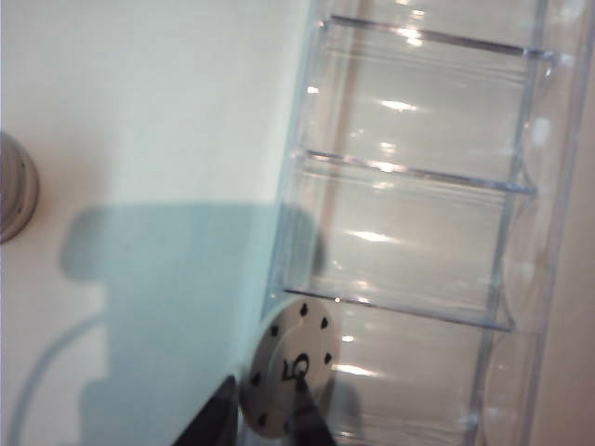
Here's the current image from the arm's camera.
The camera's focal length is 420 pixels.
The lateral move that lines the hand up with the box at pixel column 417, row 232 is 2 inches right.
The box at pixel column 417, row 232 appears at a camera distance of 5 inches.
In camera coordinates, the chip at pixel column 288, row 377 has a depth of 4 inches.
